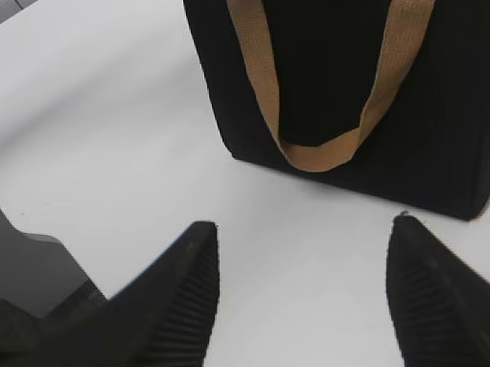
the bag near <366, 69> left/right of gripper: Right
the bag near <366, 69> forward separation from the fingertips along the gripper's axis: 21.6 centimetres
